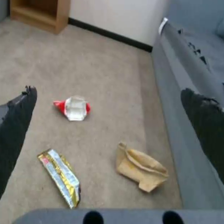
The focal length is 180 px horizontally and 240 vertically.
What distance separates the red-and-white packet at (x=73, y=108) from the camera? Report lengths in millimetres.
760 mm
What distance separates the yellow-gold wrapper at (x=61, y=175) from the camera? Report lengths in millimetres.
542 mm
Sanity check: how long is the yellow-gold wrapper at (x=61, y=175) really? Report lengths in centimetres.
18.1 cm
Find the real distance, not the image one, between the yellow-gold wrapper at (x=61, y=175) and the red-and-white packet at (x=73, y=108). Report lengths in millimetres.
262 mm
